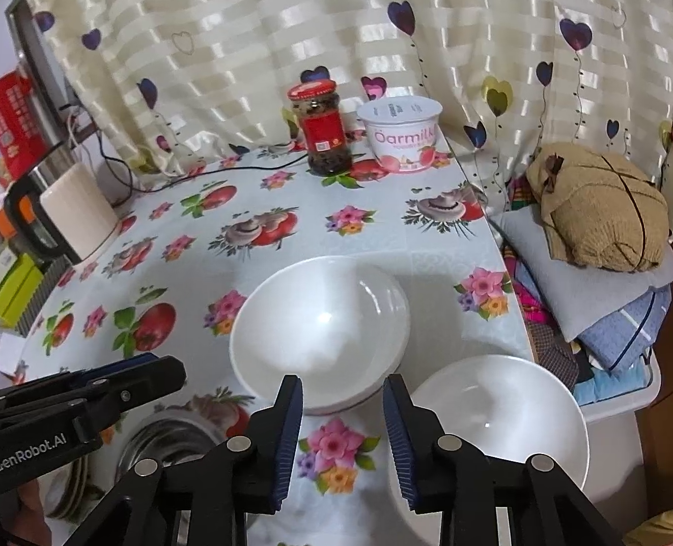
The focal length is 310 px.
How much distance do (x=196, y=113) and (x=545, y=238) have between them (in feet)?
2.14

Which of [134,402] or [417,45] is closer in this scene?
[134,402]

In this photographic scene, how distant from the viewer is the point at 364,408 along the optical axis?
0.21 m

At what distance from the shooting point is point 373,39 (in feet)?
1.32

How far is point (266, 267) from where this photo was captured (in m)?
0.34

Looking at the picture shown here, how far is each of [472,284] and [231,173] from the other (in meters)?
0.46

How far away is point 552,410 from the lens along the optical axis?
13.2 cm

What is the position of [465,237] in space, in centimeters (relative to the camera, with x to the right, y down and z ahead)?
(13.2, -3.8, 30.2)

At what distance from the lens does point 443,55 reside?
1.125 feet

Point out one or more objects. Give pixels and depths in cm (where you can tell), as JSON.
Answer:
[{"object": "kettle", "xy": [74, 210]}, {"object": "single white bowl", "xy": [497, 414], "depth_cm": 15.7}, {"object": "brown bag", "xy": [595, 210], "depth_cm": 34.3}]

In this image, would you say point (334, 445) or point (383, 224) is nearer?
point (334, 445)

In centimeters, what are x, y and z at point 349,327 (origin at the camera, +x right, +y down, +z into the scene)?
(0.9, 3.7, 21.2)

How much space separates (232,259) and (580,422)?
1.194 ft

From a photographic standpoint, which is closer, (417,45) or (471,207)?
(471,207)

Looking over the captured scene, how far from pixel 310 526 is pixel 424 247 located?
26.5 centimetres

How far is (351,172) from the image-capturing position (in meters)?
0.44

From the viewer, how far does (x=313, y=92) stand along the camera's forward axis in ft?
1.15

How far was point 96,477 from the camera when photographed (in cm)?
19.5
